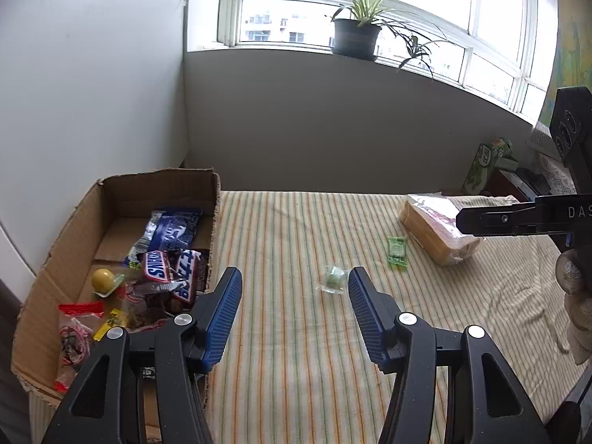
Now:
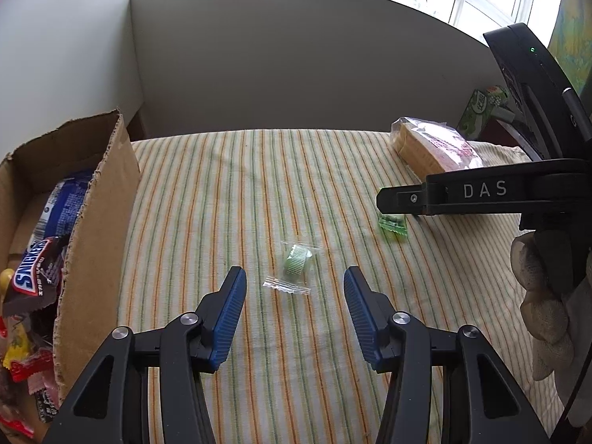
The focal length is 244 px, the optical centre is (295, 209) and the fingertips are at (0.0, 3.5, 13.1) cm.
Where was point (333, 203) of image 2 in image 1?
[356, 245]
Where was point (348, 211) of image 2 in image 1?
[366, 250]
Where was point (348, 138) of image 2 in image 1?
[367, 200]
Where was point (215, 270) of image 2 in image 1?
[283, 281]
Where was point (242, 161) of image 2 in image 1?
[295, 214]
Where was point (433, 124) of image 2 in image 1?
[432, 196]
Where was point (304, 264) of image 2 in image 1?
[339, 278]
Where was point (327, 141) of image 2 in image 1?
[353, 203]
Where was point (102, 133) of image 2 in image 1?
[197, 184]
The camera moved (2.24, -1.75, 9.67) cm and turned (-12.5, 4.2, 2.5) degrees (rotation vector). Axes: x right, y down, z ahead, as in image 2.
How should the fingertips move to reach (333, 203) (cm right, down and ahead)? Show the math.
Same point in image 1: (356, 245)
Lens distortion: too large to triangulate
Depth ≈ 18.6 cm
Right of the camera = (x − centre x) × depth ÷ focal length = (333 − 295) × 18.6 ÷ 244 = 2.9 cm
Down from the camera = (y − centre y) × depth ÷ focal length = (203 − 209) × 18.6 ÷ 244 = -0.5 cm
Offset = (right, down, depth) − fingertips = (2.9, -0.5, 18.6) − (0.0, 3.5, 13.1) = (2.9, -4.0, 5.5) cm
Between the fingers? no
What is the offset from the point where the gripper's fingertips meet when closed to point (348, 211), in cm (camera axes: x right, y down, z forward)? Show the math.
Same point in image 1: (366, 250)
Lens distortion: too large to triangulate
Depth ≈ 18.3 cm
Right of the camera = (x − centre x) × depth ÷ focal length = (348 − 295) × 18.3 ÷ 244 = 4.0 cm
Down from the camera = (y − centre y) × depth ÷ focal length = (211 − 209) × 18.3 ÷ 244 = 0.1 cm
Offset = (right, down, depth) − fingertips = (4.0, 0.1, 18.3) − (0.0, 3.5, 13.1) = (4.0, -3.4, 5.2) cm
Between the fingers? no
